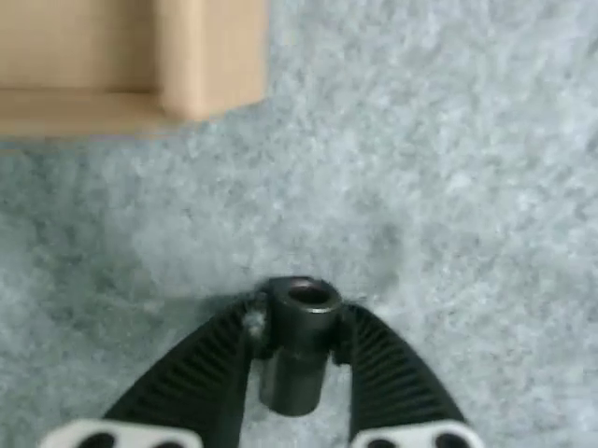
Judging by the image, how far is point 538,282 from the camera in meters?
0.102

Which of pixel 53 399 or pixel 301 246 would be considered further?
pixel 53 399

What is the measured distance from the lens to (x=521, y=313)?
106 mm

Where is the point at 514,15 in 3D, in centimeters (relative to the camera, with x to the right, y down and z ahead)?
(3.9, -4.0, 8.1)

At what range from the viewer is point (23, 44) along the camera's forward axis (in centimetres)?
8.5

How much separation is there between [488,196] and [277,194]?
0.048 m

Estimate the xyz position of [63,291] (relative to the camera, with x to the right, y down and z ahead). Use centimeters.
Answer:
(-6.3, 1.7, 10.8)

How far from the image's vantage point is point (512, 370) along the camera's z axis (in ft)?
0.368

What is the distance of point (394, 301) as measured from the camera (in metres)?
0.107

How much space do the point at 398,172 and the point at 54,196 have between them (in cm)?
8.0

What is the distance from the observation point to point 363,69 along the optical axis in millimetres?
87

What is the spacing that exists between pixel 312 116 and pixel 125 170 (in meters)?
0.044

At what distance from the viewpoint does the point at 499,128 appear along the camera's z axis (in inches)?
3.52

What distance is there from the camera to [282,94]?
0.089m

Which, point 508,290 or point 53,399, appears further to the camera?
point 53,399

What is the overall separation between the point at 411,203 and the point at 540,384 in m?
0.063

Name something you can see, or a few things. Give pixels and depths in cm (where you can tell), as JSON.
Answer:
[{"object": "grey tabletop", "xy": [448, 167], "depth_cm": 9.3}, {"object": "cardboard box", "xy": [206, 66]}, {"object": "dark sleeve", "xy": [298, 345], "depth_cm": 10.4}]
